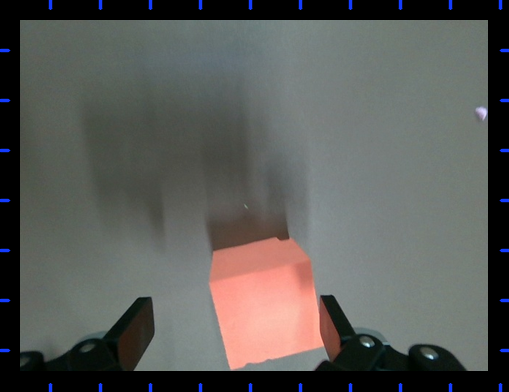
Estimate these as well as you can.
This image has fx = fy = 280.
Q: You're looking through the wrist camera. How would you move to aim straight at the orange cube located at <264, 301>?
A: Jog 1.6 centimeters right and 0.7 centimeters down.
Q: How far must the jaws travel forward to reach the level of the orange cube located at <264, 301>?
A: 1.1 centimeters or so.
